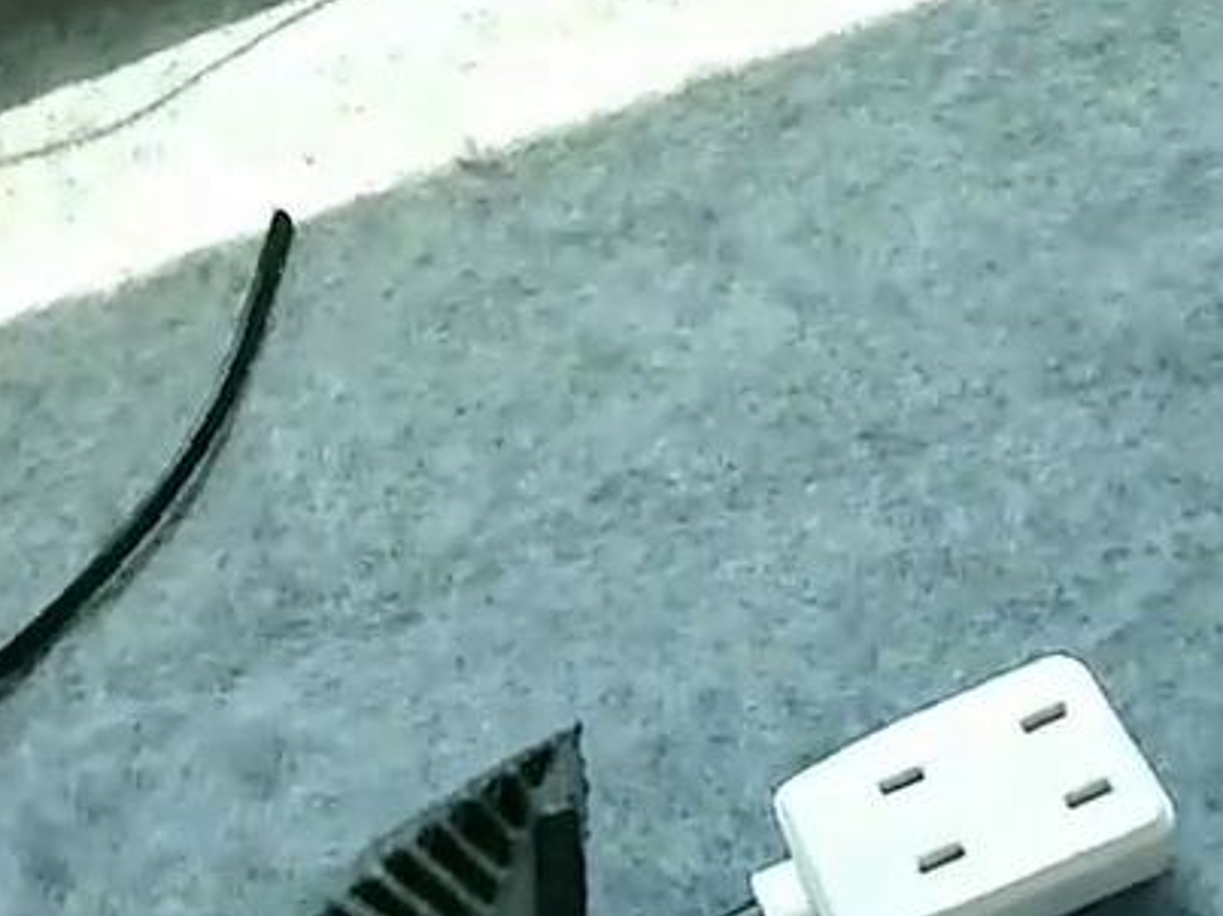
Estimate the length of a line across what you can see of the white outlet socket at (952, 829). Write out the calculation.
Real span ≈ 5.0 cm
Endpoints: (804, 894), (1138, 749)
Span in pixels = √((1138 - 804)² + (894 - 749)²) = 364 px
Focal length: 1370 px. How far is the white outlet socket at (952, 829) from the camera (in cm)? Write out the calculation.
Depth = focal length · real span / span in pixels = 1370 · 5.0 / 364 = 18.8 cm
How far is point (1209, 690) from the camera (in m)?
0.207
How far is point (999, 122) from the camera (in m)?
0.268
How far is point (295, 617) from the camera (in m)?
0.254
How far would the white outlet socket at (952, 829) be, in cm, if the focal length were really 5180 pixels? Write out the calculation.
Depth = focal length · real span / span in pixels = 5180 · 5.0 / 364 = 71.2 cm
